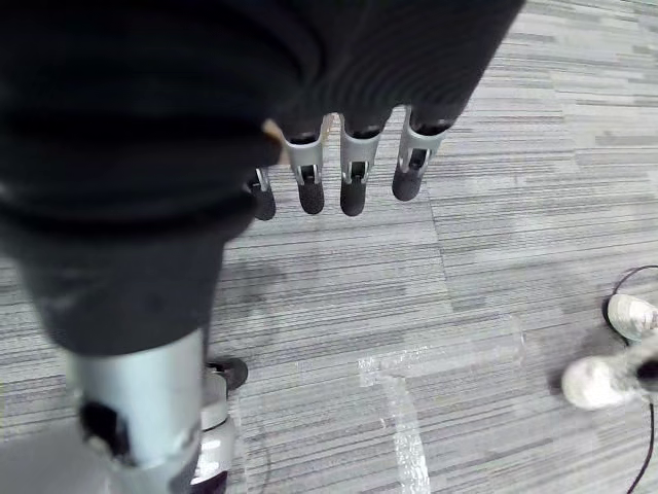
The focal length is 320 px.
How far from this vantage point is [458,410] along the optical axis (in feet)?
1.981

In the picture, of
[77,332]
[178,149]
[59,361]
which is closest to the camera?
[178,149]

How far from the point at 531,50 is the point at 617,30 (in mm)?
338

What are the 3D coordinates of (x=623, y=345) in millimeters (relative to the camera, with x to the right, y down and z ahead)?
(676, 178, 696)

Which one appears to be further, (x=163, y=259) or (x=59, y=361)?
(x=59, y=361)

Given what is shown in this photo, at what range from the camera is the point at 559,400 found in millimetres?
641

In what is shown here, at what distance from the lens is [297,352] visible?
1.913 ft

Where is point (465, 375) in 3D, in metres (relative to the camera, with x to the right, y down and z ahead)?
(0.293, 0.215, 0.622)

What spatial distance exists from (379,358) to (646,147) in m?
0.922

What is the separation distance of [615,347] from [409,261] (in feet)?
1.604

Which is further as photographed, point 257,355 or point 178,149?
point 257,355

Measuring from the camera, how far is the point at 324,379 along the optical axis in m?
0.580

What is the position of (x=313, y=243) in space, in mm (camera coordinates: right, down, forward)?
(1, -39, 636)

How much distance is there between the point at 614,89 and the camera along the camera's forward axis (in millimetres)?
853

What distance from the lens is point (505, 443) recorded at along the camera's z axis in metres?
0.604

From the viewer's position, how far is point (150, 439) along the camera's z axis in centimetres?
15.3

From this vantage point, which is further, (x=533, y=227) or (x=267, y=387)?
(x=533, y=227)

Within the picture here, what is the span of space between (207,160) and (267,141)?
1.3 cm

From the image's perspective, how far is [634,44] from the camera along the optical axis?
2.948 ft

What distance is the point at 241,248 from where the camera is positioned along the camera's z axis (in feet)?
2.004

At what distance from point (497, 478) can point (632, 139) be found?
2.970ft

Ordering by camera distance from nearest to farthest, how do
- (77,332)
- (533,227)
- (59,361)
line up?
(77,332) → (59,361) → (533,227)

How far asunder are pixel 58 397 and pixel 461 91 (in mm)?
655
